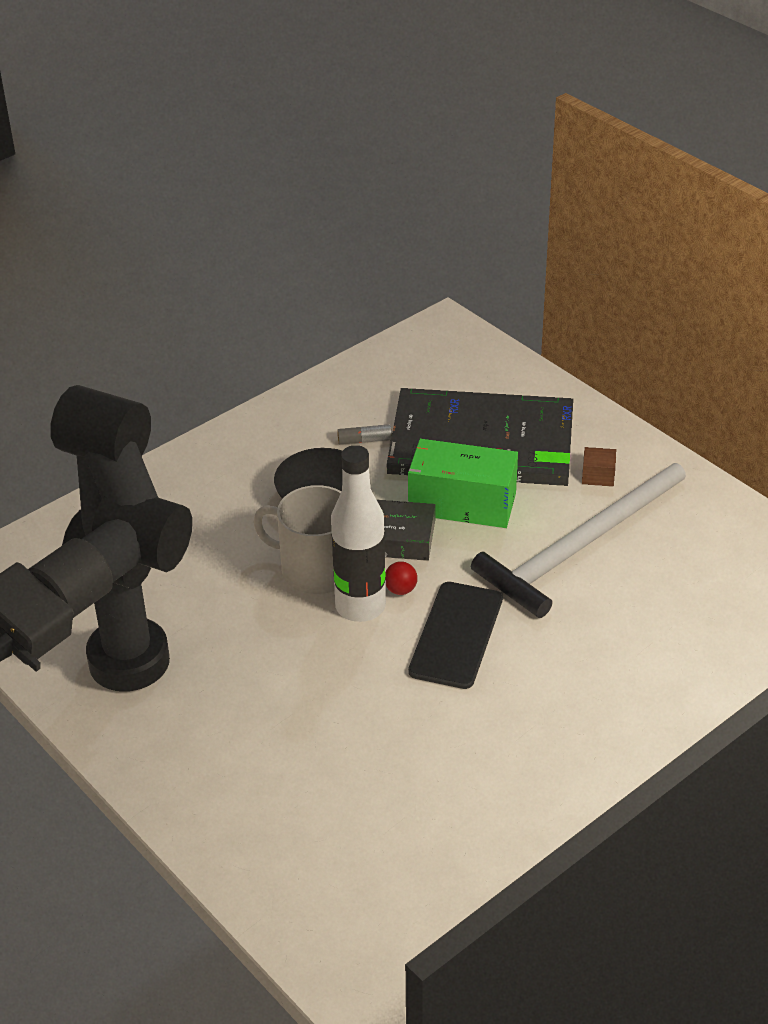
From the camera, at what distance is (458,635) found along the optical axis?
1930 mm

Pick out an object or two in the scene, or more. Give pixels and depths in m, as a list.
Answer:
- book (487, 428): 2.196 m
- phone (456, 635): 1.930 m

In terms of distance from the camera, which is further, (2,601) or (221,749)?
(221,749)

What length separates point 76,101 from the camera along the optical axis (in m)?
4.709

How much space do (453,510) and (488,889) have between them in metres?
0.552

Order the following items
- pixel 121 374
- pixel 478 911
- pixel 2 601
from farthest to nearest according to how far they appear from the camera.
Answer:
pixel 121 374 → pixel 2 601 → pixel 478 911

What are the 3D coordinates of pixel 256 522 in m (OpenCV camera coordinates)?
(-0.153, 0.013, 2.009)

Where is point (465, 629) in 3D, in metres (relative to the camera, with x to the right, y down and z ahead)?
(0.094, 0.136, 1.937)

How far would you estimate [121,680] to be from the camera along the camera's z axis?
1867 mm

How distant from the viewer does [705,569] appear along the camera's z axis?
201.6cm

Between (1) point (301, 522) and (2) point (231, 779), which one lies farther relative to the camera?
(1) point (301, 522)

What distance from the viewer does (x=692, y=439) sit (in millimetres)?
2514

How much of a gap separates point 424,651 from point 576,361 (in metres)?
0.875

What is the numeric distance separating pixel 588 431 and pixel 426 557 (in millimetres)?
329

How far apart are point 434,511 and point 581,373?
0.673 meters

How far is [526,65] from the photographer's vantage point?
482.7 cm

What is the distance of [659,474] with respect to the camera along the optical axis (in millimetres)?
2111

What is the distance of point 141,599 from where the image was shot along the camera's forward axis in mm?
1838
